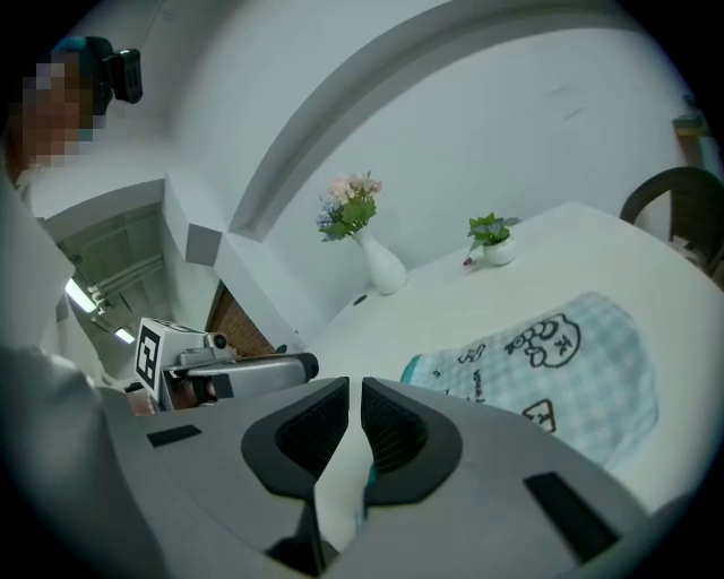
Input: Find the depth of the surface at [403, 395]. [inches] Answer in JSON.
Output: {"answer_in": 3.1}
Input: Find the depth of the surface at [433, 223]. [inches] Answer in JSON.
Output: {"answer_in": 23.0}
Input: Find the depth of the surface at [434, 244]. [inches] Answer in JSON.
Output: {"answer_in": 24.4}
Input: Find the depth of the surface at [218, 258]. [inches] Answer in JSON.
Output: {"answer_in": 35.8}
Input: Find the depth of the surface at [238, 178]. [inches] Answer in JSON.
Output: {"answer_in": 24.4}
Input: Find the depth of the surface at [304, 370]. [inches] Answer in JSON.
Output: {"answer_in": 4.6}
